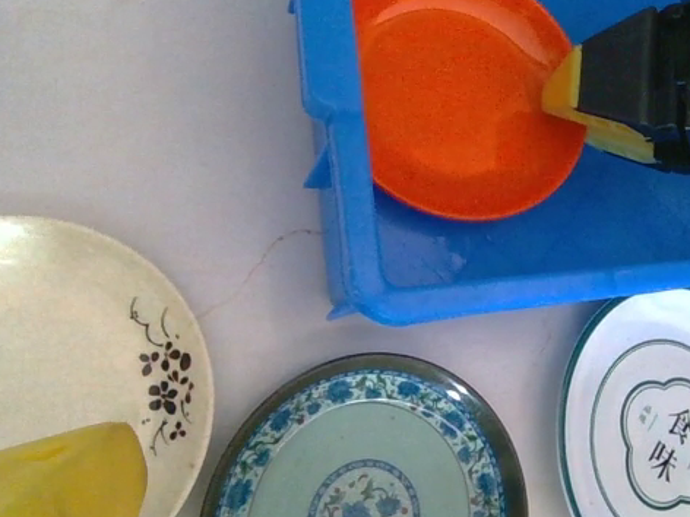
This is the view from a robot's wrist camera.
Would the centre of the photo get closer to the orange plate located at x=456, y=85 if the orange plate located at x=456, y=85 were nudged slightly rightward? no
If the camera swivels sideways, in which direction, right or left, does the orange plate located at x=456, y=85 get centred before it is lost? right
